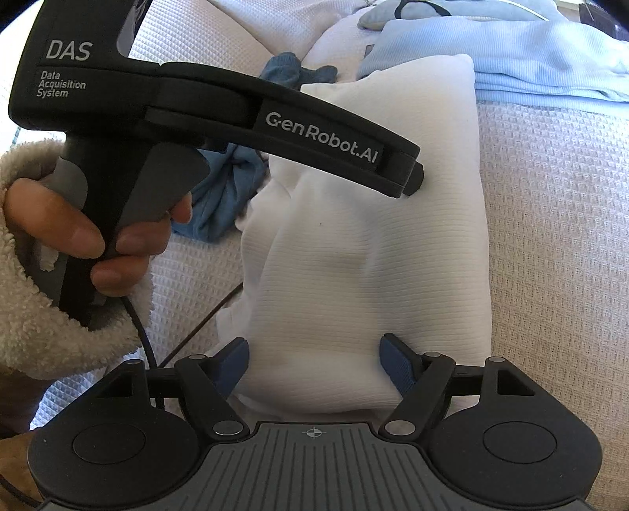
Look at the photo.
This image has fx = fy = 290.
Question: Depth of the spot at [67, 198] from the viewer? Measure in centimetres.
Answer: 7.9 cm

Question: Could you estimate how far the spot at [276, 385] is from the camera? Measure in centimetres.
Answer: 13.4 cm

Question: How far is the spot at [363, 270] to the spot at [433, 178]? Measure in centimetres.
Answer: 6.8 cm

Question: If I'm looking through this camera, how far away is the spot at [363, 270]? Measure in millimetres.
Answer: 147 mm

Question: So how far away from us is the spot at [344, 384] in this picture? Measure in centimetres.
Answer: 12.3 cm

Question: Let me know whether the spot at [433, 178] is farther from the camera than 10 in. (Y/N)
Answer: N

